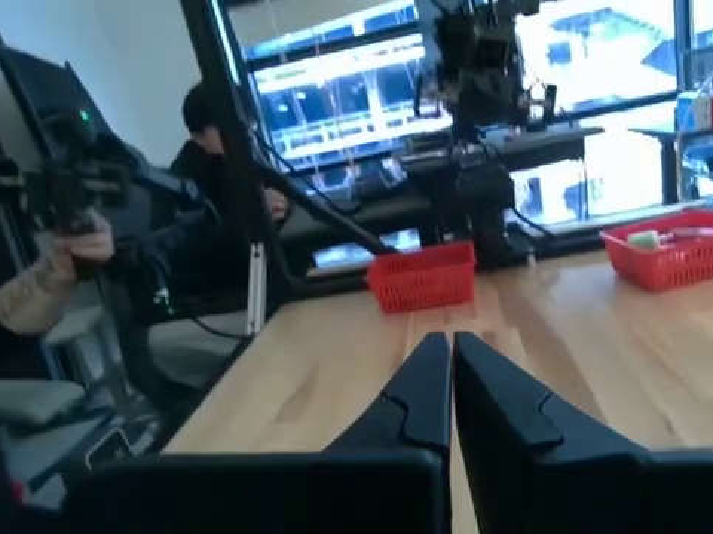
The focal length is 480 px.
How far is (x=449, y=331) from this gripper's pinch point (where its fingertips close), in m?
0.47

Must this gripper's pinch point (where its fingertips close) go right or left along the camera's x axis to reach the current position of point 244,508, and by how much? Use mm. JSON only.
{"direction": "left", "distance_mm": 32}

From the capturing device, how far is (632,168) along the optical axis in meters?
2.89

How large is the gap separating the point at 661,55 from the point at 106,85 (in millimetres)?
3194

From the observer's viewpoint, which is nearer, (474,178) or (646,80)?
(474,178)

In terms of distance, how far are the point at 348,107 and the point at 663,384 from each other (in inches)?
106.99

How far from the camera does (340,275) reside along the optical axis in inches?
32.12

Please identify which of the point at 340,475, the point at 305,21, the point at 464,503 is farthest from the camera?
the point at 305,21

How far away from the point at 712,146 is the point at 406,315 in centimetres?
274.8

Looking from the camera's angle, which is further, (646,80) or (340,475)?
(646,80)

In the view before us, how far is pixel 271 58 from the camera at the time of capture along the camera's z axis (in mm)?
2911

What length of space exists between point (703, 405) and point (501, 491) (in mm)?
374

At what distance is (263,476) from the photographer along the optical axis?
3.7cm

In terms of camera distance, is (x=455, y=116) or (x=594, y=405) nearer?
(x=594, y=405)

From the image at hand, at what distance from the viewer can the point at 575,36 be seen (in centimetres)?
299.3

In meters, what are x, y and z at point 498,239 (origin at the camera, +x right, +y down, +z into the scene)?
(0.224, -0.043, 0.738)

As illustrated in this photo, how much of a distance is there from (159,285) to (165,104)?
6.217ft

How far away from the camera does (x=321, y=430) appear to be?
0.44 metres

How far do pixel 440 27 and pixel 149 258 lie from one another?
613 mm

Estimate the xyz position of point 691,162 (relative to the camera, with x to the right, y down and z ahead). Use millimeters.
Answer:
(1903, -597, 2522)

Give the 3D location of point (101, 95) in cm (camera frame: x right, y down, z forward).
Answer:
(-116.9, -79.5, 236.7)

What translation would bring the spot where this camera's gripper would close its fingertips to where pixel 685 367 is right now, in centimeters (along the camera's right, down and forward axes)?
(26.3, 6.9, 28.1)

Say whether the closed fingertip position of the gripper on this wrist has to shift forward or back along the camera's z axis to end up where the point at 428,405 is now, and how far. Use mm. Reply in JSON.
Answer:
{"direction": "back", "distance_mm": 37}

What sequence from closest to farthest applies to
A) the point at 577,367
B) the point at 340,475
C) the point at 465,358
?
the point at 340,475 → the point at 465,358 → the point at 577,367

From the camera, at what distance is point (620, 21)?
2893 mm

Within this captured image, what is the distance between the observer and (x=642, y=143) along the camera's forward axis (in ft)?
9.31

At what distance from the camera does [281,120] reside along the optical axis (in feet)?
9.85
